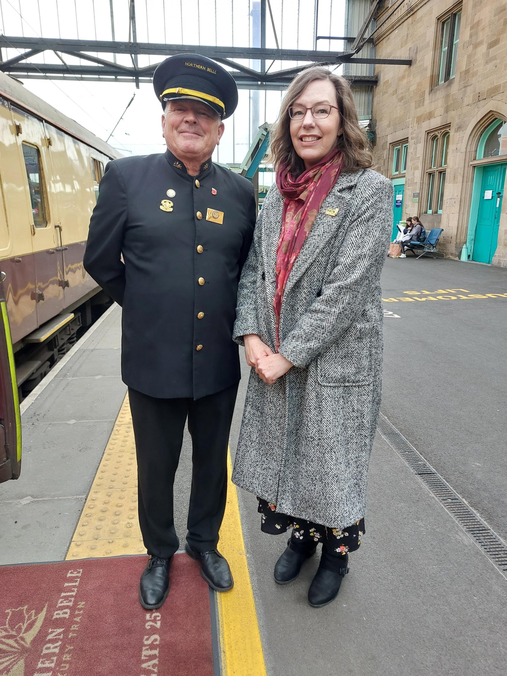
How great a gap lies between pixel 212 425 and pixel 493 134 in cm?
1479

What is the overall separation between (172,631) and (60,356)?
4781mm

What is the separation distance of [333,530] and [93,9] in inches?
854

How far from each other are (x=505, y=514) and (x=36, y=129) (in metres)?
5.16

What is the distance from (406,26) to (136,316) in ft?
68.4

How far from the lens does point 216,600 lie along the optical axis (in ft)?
6.42

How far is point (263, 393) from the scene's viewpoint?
1940 mm

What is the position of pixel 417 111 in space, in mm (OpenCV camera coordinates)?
(5973, -8268, 17234)

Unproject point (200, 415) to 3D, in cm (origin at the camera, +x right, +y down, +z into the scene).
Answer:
(-22, 32, 197)

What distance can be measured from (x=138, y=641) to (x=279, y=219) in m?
1.67

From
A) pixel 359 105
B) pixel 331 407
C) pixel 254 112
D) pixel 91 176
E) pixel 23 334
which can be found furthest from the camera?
pixel 254 112

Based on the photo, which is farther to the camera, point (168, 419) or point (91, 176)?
point (91, 176)

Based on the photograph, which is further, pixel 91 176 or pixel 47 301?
pixel 91 176

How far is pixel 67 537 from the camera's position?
229 centimetres

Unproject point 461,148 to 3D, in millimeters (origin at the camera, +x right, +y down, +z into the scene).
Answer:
(6290, -5728, 14281)

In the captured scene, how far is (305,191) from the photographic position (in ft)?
5.82

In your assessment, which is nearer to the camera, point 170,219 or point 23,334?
point 170,219

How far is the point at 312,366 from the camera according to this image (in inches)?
69.4

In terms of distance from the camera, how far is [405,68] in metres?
18.1

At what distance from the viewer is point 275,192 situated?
195 cm

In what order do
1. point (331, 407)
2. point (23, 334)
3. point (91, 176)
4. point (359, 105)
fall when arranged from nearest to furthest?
point (331, 407), point (23, 334), point (91, 176), point (359, 105)

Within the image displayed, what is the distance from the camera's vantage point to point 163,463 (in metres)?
1.96

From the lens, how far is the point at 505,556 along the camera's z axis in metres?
2.19
